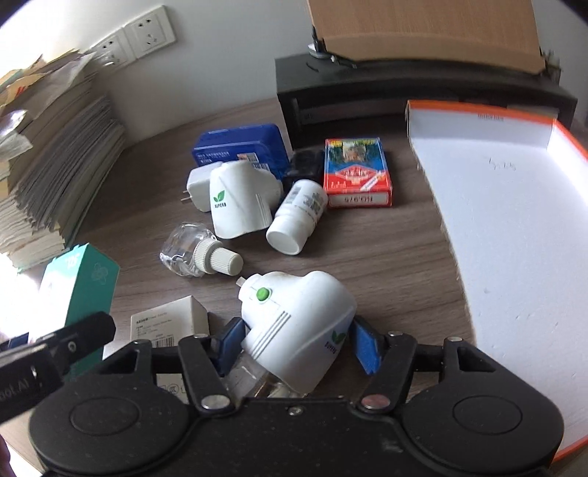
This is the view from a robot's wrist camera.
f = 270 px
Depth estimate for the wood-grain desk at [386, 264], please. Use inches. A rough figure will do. 8in.
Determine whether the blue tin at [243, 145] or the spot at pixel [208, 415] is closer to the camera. The spot at pixel [208, 415].
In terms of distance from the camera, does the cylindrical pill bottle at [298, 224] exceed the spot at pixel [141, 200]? No.
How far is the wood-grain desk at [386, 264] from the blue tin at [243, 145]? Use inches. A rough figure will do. 6in.
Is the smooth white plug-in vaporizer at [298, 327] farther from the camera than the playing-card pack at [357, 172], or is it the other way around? The playing-card pack.
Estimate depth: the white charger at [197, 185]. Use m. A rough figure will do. 0.24m.
